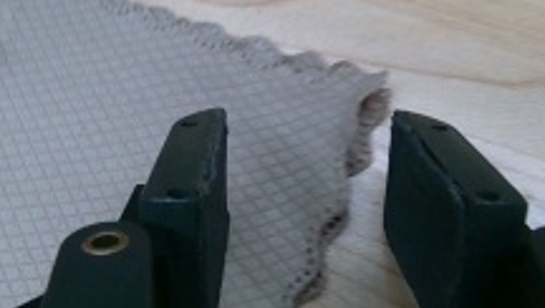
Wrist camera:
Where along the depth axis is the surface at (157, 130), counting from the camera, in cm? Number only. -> 12.5
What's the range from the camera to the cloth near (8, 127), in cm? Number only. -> 12.9
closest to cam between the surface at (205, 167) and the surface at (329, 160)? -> surface at (205, 167)
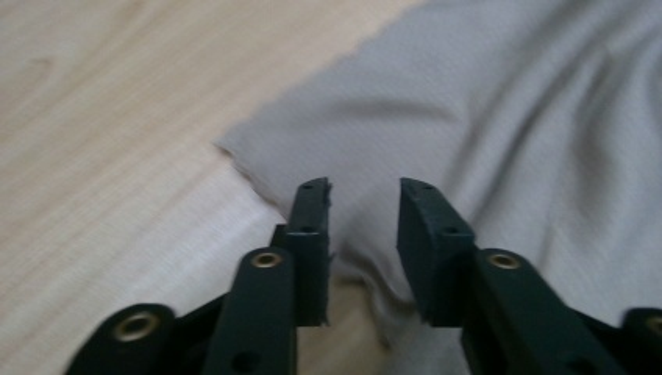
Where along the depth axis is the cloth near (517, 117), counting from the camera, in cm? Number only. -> 13.4
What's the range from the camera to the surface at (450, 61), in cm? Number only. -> 14.3
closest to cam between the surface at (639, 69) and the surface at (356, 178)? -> surface at (356, 178)
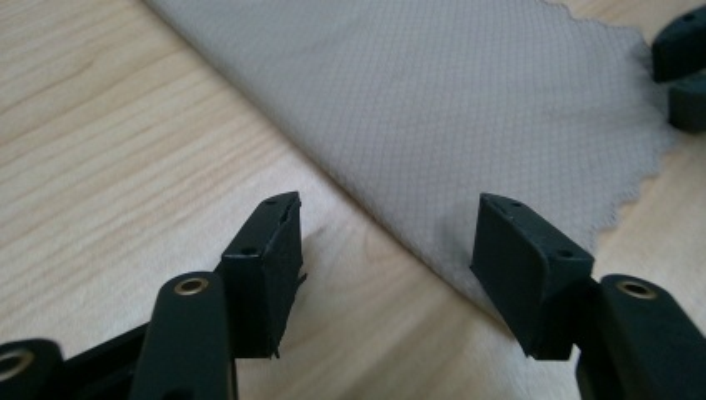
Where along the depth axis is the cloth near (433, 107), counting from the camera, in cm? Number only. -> 13.1
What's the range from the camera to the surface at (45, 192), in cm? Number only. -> 11.6
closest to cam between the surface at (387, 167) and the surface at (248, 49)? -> surface at (387, 167)
